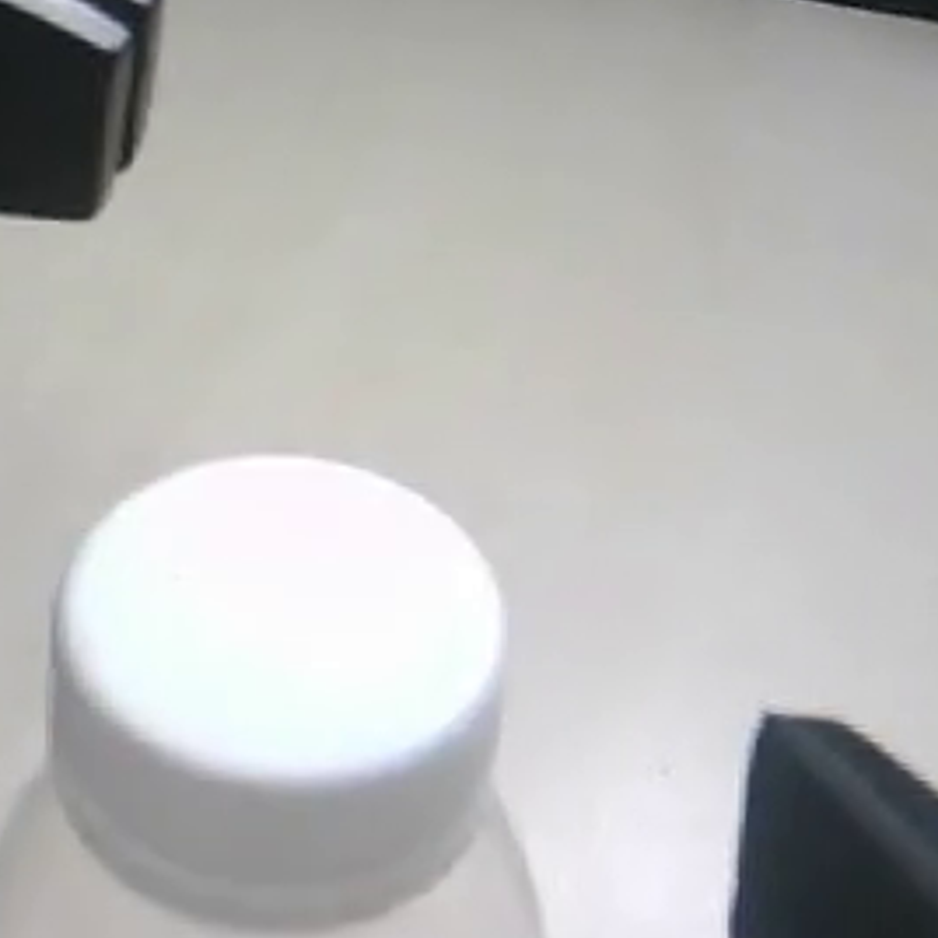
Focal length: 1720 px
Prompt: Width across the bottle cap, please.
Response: approximately 3.7 cm

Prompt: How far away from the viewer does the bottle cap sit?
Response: approximately 14.4 cm

